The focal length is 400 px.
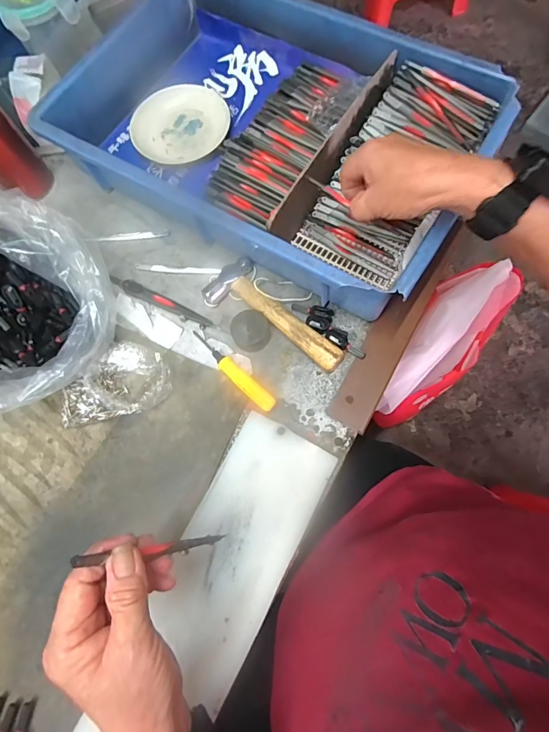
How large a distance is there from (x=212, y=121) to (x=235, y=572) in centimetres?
50.0

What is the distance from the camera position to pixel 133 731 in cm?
21.2

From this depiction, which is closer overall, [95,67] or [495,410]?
[95,67]

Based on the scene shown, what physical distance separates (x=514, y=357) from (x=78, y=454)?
1084mm

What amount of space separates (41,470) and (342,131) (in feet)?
1.465

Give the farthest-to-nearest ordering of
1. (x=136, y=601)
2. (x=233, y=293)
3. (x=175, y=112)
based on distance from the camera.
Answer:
(x=175, y=112), (x=233, y=293), (x=136, y=601)

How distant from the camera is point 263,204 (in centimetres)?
43.6

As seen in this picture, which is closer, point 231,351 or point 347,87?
point 231,351

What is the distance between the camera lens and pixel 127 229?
18.31 inches

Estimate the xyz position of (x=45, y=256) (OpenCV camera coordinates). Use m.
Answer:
(-0.218, -0.104, 0.385)

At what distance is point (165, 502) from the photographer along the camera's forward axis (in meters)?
0.377

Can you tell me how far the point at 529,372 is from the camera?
42.25 inches

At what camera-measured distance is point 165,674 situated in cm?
22.5

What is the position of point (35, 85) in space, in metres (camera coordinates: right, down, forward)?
(-0.271, -0.318, 0.458)

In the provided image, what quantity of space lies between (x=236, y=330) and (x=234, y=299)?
0.046 metres

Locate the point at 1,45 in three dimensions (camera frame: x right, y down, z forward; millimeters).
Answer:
(-324, -380, 479)

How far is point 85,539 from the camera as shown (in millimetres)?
369

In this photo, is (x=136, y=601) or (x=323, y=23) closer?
(x=136, y=601)

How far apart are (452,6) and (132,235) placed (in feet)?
5.549

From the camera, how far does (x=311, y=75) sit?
484 mm

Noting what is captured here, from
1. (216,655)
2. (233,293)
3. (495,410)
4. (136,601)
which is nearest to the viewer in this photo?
(136,601)

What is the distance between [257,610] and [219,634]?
0.035 metres

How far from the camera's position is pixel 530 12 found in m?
1.393
